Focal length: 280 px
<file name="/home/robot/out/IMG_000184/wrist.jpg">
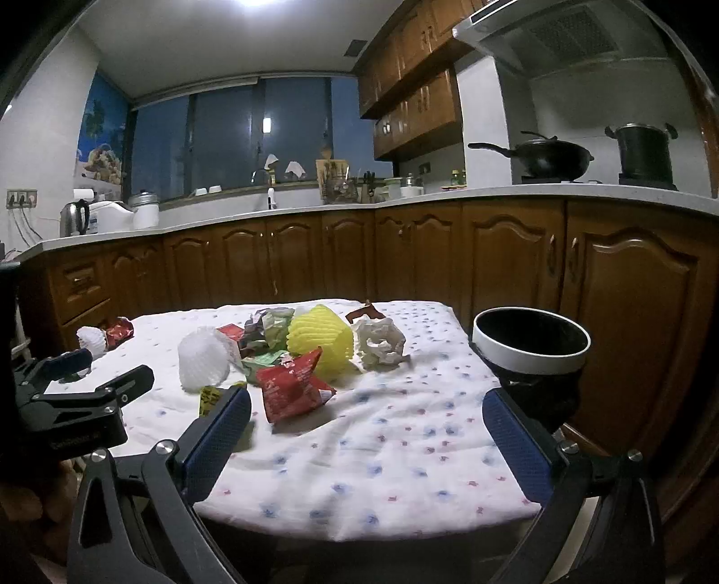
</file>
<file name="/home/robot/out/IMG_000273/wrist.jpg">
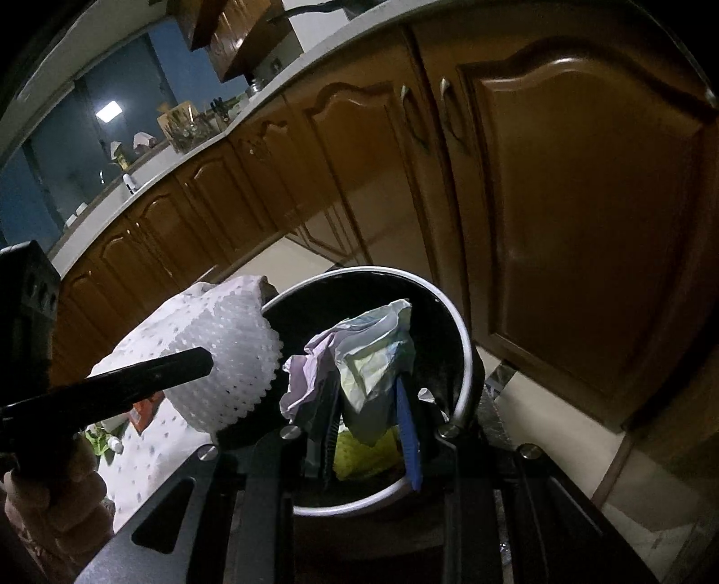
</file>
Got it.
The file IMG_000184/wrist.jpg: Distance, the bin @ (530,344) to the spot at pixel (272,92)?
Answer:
2.786 meters
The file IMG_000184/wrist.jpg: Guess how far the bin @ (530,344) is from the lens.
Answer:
0.459 meters
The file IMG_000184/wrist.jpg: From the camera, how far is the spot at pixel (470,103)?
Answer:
1.083 meters
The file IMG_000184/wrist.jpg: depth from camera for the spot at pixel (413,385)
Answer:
0.303 meters
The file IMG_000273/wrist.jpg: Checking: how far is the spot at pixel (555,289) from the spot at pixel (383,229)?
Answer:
0.442 meters
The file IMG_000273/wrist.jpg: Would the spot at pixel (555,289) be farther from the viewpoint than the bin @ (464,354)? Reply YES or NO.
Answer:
YES
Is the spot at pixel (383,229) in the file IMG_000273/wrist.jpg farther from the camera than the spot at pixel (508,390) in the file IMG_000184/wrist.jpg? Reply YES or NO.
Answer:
YES
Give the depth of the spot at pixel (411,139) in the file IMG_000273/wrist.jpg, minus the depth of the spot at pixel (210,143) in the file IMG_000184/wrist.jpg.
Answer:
-1.449 meters
